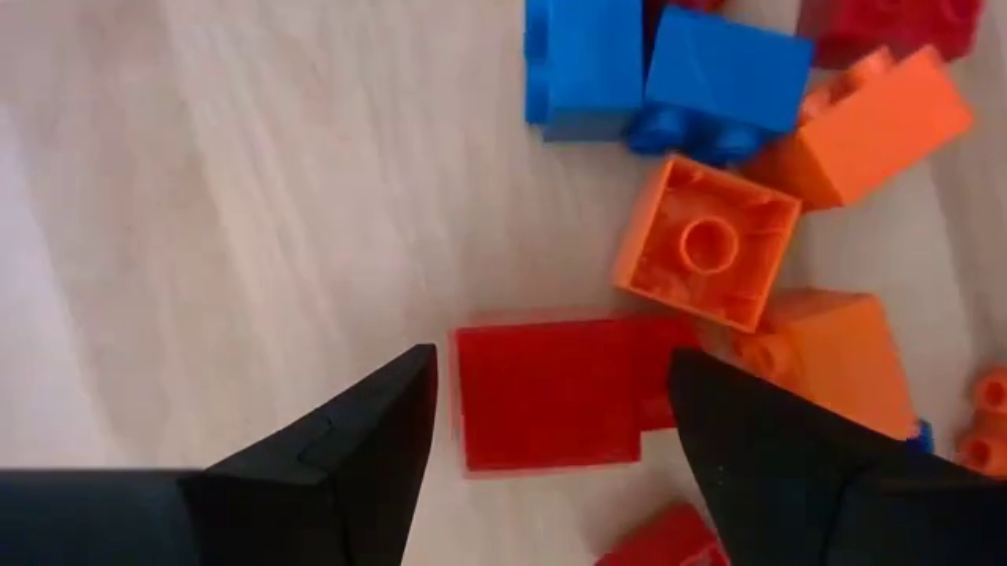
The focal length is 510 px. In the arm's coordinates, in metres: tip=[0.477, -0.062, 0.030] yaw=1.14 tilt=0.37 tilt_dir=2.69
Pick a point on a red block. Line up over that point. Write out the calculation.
Red block: pixel (852, 25)
Spot straight below the gripper: (553, 373)
Offset right in the image ~ 0.071 m
Offset up in the image ~ 0.081 m
Image right, in the arm's axes = (cos(yaw), sin(yaw)) = (cos(1.14), sin(1.14)) = (0.418, 0.909)
Image up, in the arm's axes = (-sin(yaw), cos(yaw)) = (-0.909, 0.418)
Move = offset right * image right + offset up * image up = 0.071 * (0.418, 0.909) + 0.081 * (-0.909, 0.418) = (-0.044, 0.098) m
Target = tip + move = (0.477, -0.062) + (-0.044, 0.098) = (0.433, 0.036) m
Distance to move = sqrt((-0.044)**2 + 0.098**2) = 0.107 m
Lined up already (within 0.02 m)? 0.107 >= 0.02, so no
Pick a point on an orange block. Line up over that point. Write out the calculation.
Orange block: pixel (711, 227)
Spot straight below the gripper: (553, 373)
Offset right in the image ~ 0.040 m
Offset up in the image ~ 0.034 m
Image right, in the arm's axes = (cos(yaw), sin(yaw)) = (cos(1.14), sin(1.14)) = (0.418, 0.909)
Image up, in the arm's axes = (-sin(yaw), cos(yaw)) = (-0.909, 0.418)
Move = offset right * image right + offset up * image up = 0.040 * (0.418, 0.909) + 0.034 * (-0.909, 0.418) = (-0.014, 0.051) m
Target = tip + move = (0.477, -0.062) + (-0.014, 0.051) = (0.463, -0.011) m
Distance to move = sqrt((-0.014)**2 + 0.051**2) = 0.053 m
Lined up already (within 0.02 m)? 0.053 >= 0.02, so no
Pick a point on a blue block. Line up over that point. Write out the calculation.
Blue block: pixel (582, 32)
Spot straight below the gripper: (553, 373)
Offset right in the image ~ 0.006 m
Offset up in the image ~ 0.073 m
Image right, in the arm's axes = (cos(yaw), sin(yaw)) = (cos(1.14), sin(1.14)) = (0.418, 0.909)
Image up, in the arm's axes = (-sin(yaw), cos(yaw)) = (-0.909, 0.418)
Move = offset right * image right + offset up * image up = 0.006 * (0.418, 0.909) + 0.073 * (-0.909, 0.418) = (-0.064, 0.036) m
Target = tip + move = (0.477, -0.062) + (-0.064, 0.036) = (0.413, -0.026) m
Distance to move = sqrt((-0.064)**2 + 0.036**2) = 0.073 m
Lined up already (within 0.02 m)? 0.073 >= 0.02, so no
